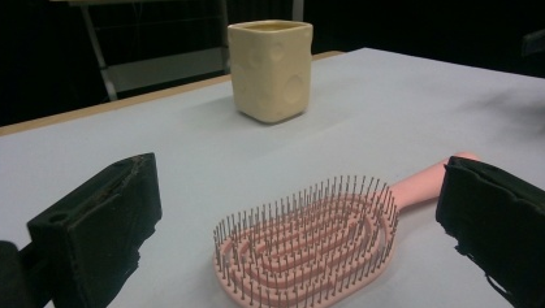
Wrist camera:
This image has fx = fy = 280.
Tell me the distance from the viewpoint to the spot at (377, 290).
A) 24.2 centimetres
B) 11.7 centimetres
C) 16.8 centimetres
C)
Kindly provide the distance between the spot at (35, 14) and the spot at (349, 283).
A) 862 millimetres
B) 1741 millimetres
B)
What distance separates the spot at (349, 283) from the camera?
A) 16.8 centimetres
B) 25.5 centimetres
A)
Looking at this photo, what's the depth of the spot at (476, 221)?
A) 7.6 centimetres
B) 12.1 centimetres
A)
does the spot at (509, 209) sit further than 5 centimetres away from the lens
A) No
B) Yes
B)
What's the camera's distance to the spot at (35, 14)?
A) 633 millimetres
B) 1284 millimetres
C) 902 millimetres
B)
